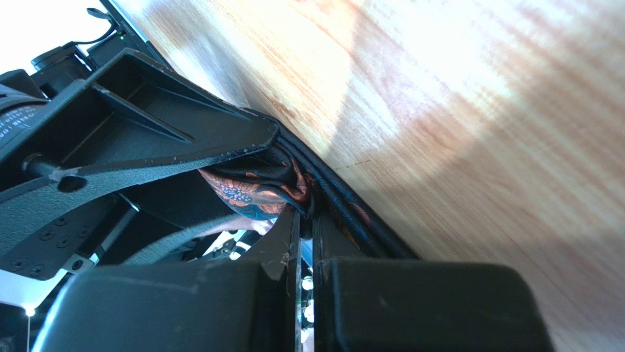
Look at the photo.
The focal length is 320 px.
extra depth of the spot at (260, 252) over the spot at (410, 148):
0.9 inches
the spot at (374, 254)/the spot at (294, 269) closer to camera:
The spot at (294, 269)
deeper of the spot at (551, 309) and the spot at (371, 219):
The spot at (371, 219)
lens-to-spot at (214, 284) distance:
1.3 inches
